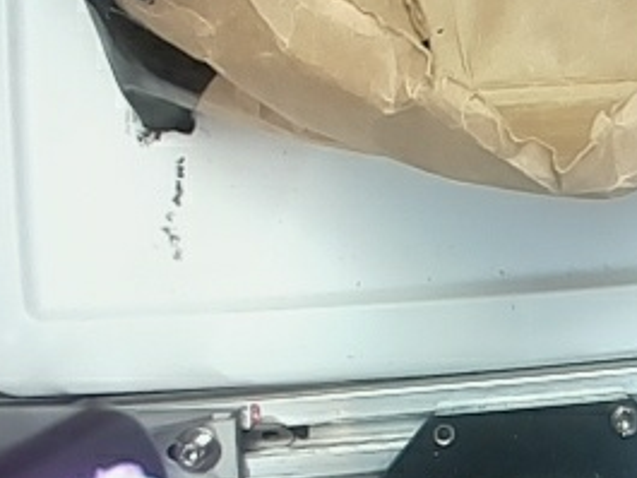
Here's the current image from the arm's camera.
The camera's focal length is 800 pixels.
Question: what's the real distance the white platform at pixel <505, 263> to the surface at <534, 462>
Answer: 0.066m

